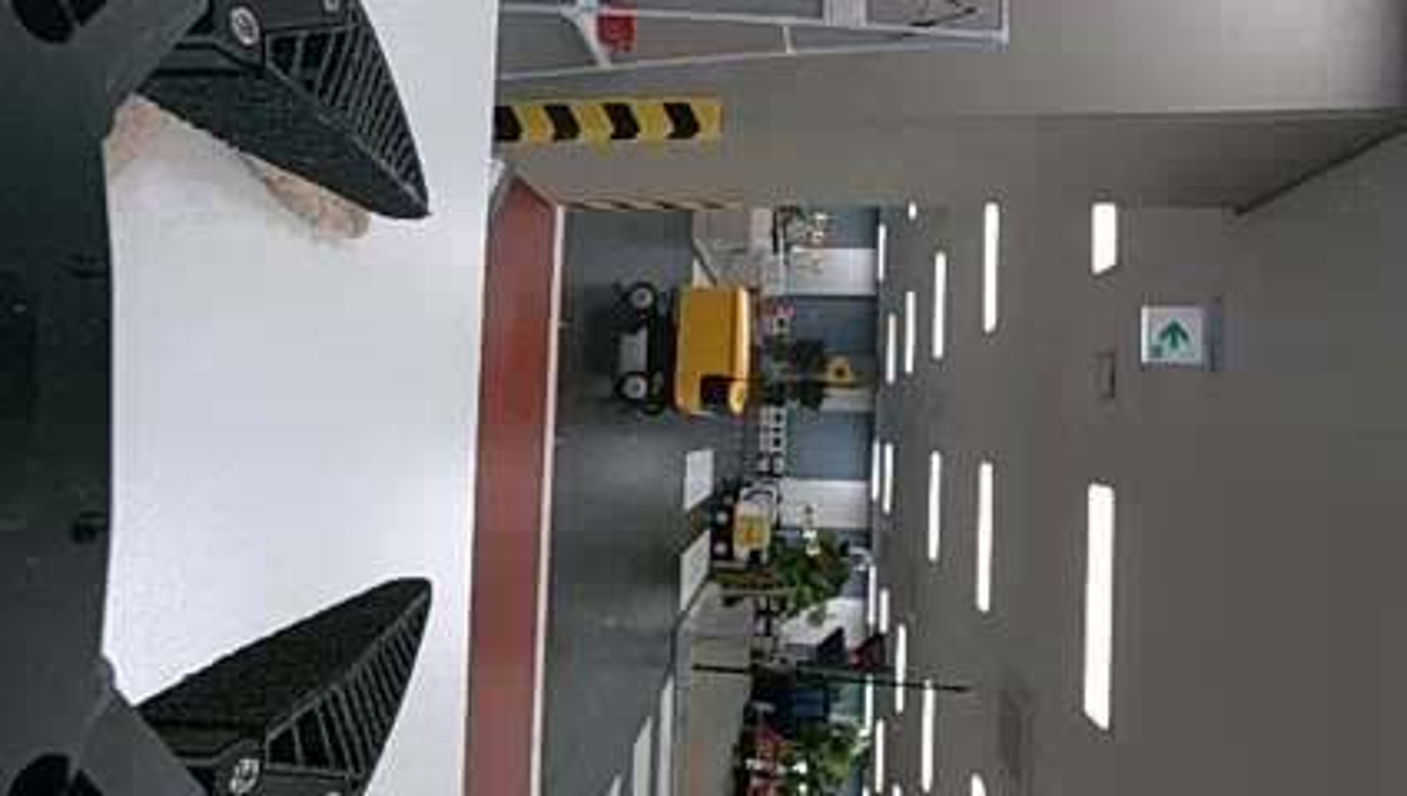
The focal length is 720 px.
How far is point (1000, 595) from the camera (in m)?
5.769
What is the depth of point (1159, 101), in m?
1.978
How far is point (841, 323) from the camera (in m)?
10.984
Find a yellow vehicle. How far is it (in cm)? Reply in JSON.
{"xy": [685, 339], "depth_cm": 419.8}
